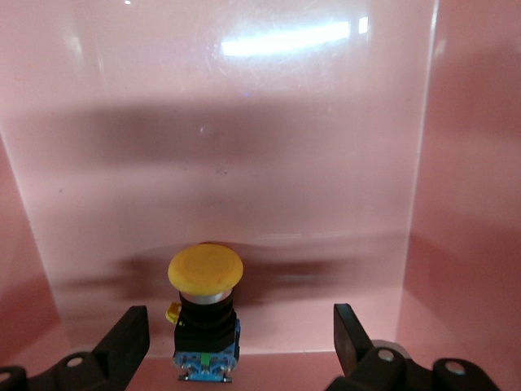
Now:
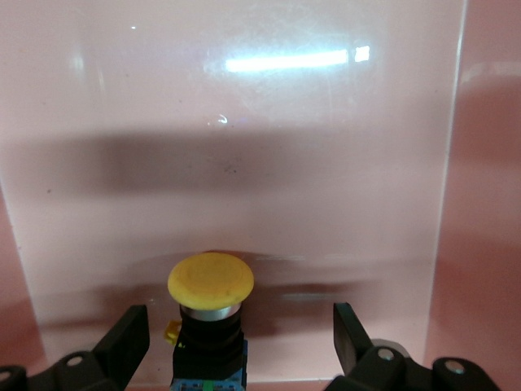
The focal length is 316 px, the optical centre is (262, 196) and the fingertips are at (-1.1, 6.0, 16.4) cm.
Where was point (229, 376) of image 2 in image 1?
[223, 349]
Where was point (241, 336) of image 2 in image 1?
[233, 315]
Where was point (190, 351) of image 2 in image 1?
[188, 329]
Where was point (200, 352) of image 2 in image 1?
[198, 330]
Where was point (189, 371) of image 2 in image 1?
[188, 346]
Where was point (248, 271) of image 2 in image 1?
[238, 261]
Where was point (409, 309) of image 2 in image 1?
[385, 282]
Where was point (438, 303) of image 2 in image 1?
[411, 274]
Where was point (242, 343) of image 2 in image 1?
[235, 321]
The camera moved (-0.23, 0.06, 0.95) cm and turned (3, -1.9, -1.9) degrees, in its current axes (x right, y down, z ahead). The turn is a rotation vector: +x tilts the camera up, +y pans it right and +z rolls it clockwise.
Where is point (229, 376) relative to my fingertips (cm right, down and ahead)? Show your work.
Match in image 1: (223, 349)
Lens distortion: small
Corrected for the turn = (223, 349) rotated by (-3, 1.9, 1.9) degrees = (227, 368)
Disparity in y = 368 - 376 = -8 px, too small to triangulate
Depth by eye: about 14.8 cm
Right of the camera = (x - centre x) * depth / focal length = (229 - 262) * 14.8 / 316 = -1.5 cm
Down from the camera = (y - centre y) * depth / focal length = (376 - 196) * 14.8 / 316 = 8.4 cm
Offset = (right, down, depth) - fingertips = (-1.5, 8.4, 14.8) - (-1.1, 6.0, 16.4) = (-0.4, 2.4, -1.6) cm
Would the fingertips close on that exact spot? no
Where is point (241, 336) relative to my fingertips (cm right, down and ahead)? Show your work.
Match in image 1: (233, 315)
Lens distortion: small
Corrected for the turn = (233, 315) rotated by (-3, 1.9, 1.9) degrees = (239, 333)
Disparity in y = 333 - 336 = -3 px, too small to triangulate
Depth by eye: about 15.6 cm
Right of the camera = (x - centre x) * depth / focal length = (241 - 262) * 15.6 / 316 = -1.0 cm
Down from the camera = (y - centre y) * depth / focal length = (336 - 196) * 15.6 / 316 = 6.9 cm
Offset = (right, down, depth) - fingertips = (-1.0, 6.9, 15.6) - (-1.1, 6.0, 16.4) = (0.1, 0.9, -0.8) cm
Would the fingertips close on that exact spot? yes
